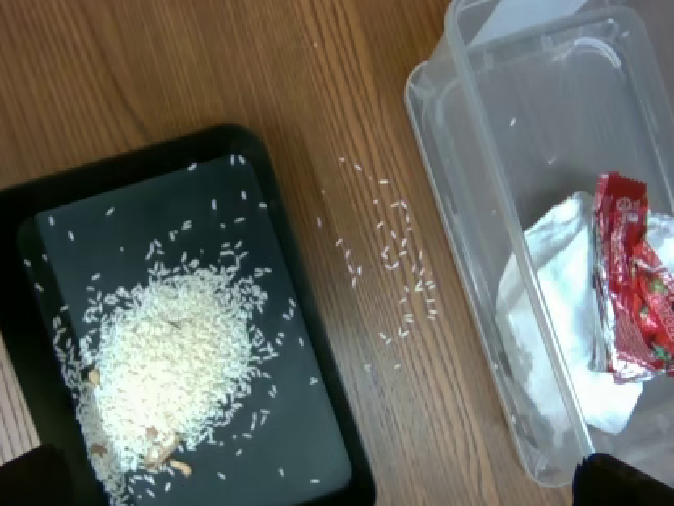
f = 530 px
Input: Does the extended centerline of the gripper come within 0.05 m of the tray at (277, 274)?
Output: No.
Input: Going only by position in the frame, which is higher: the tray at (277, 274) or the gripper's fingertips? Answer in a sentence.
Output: In the frame, the tray at (277, 274) appears higher than the gripper's fingertips.
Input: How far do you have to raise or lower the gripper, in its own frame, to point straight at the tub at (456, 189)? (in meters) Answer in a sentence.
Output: It's 0.028 m down.
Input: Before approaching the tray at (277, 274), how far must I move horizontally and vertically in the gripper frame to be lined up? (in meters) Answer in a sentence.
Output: Shift 0.035 m left and 0.079 m down.
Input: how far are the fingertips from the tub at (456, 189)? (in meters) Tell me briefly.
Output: Approximately 0.312 m.
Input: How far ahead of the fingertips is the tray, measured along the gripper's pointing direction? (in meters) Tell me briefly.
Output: 0.262 m from the fingertips.
